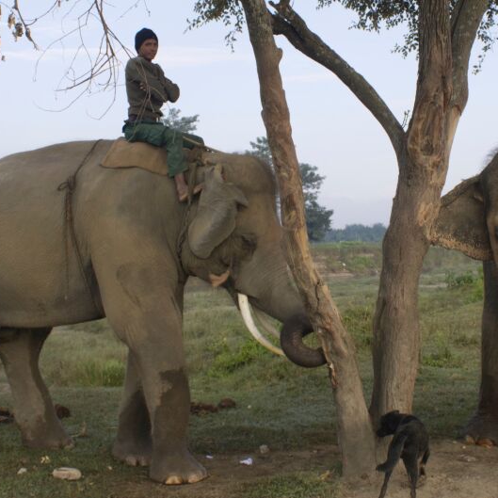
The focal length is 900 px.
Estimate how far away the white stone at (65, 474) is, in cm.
650.0
